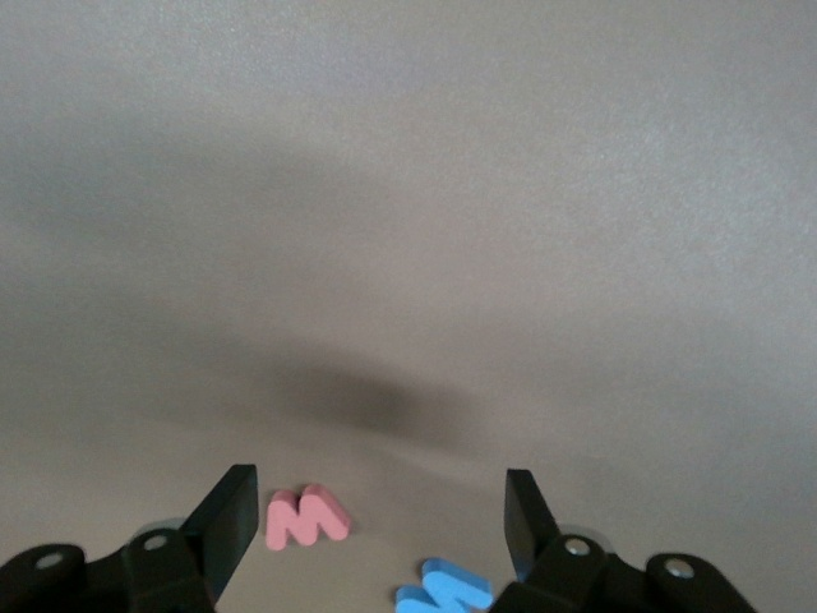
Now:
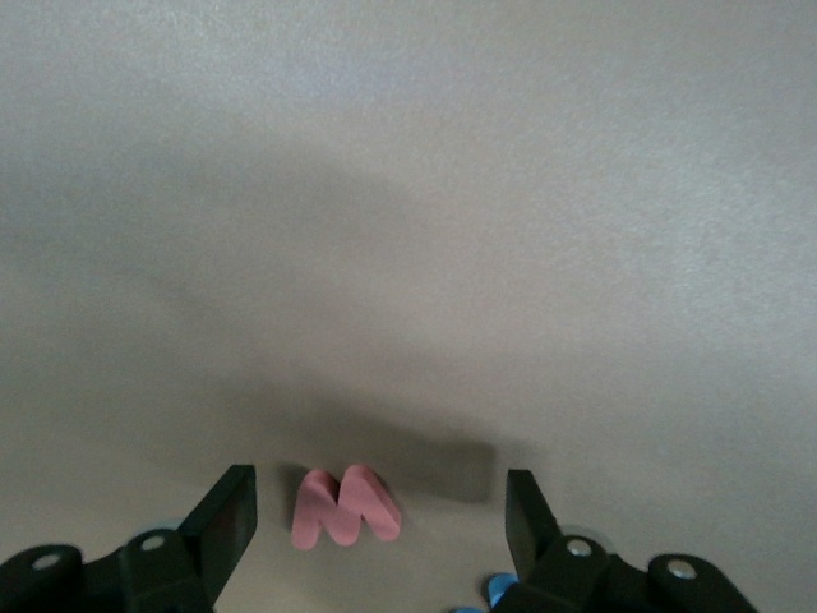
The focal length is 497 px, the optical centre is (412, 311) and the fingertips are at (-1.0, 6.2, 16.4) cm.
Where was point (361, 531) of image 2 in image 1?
[319, 534]
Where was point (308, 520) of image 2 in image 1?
[277, 528]
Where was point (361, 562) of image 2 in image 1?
[319, 557]
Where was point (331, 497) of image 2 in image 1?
[294, 511]
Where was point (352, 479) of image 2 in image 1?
[310, 496]
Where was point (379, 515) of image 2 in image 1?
[331, 522]
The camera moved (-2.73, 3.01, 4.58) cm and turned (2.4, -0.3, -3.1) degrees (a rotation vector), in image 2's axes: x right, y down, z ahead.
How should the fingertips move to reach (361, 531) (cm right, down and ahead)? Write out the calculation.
Match in image 1: (319, 534)
Lens distortion: small
Corrected for the turn = (319, 534) rotated by (-2.4, 0.3, 3.1) degrees = (307, 554)
Parallax in x = 307 - 361 = -54 px
Pixels from centre = 307 - 412 = -105 px
Depth = (focal length * move right - pixels from centre * move ahead) / parallax = (497 * (-2.73) - (-105) * 4.58) / (-54) = (-1356.81 - (-480.9)) / (-54) = -875.91 / (-54) = 16.2 cm
Right of the camera = (x - centre x) * depth / focal length = (361 - 412) * 16.2 / 497 = -1.7 cm
Down from the camera = (y - centre y) * depth / focal length = (531 - 311) * 16.2 / 497 = 7.2 cm
Offset = (right, down, depth) - fingertips = (-1.7, 7.2, 16.2) - (-1.0, 6.2, 16.4) = (-0.7, 1.0, -0.2) cm
Between the fingers? maybe
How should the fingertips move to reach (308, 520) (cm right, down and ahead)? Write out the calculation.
Match in image 1: (277, 528)
Lens distortion: small
Corrected for the turn = (277, 528) rotated by (-2.4, 0.3, 3.1) degrees = (265, 545)
Parallax in x = 265 - 308 = -43 px
Pixels from centre = 265 - 412 = -147 px
Depth = (focal length * move right - pixels from centre * move ahead) / parallax = (497 * (-2.73) - (-147) * 4.58) / (-43) = (-1356.81 - (-673.26)) / (-43) = -683.55 / (-43) = 15.9 cm
Right of the camera = (x - centre x) * depth / focal length = (308 - 412) * 15.9 / 497 = -3.3 cm
Down from the camera = (y - centre y) * depth / focal length = (520 - 311) * 15.9 / 497 = 6.7 cm
Offset = (right, down, depth) - fingertips = (-3.3, 6.7, 15.9) - (-1.0, 6.2, 16.4) = (-2.3, 0.5, -0.5) cm
Between the fingers? maybe
